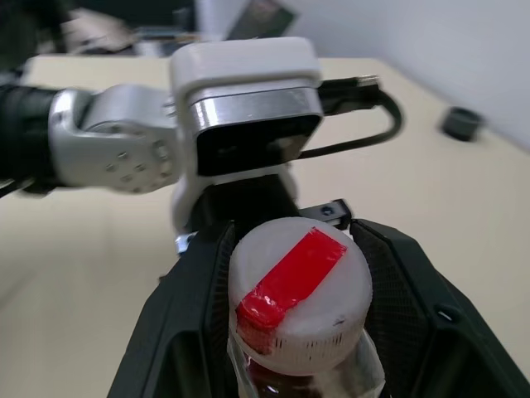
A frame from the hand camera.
How wide is the red label strip from the gripper's point of view? Roughly is fine. -> 1 cm
How wide is the white cap from the gripper's point of view? Roughly is fine. -> 4 cm
Along its longest axis, how long is the red label strip? Roughly is fine. -> 3 cm
What's the depth to the white cap? Roughly is fine. -> 8 cm
